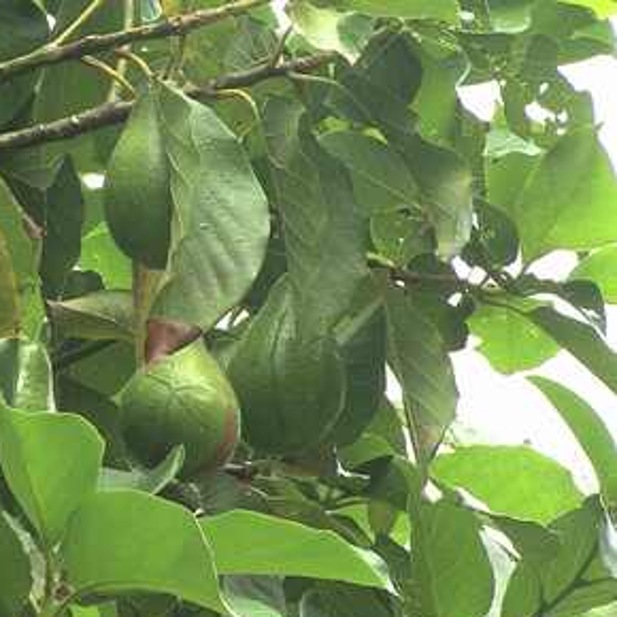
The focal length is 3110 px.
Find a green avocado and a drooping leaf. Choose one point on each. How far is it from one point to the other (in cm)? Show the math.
Green avocado: at (141, 188), depth ≈ 207.2 cm
Drooping leaf: at (207, 220), depth ≈ 204.9 cm
Offset across the image ≈ 4.8 cm
Depth offset = 207.2 − 204.9 = 2.3 cm
Total distance = √(offset across the image² + depth offset²) = √(4.8² + 2.3²) = 5.3 cm
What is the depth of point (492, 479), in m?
2.453
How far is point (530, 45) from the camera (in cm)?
238.4
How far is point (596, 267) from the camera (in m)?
2.483
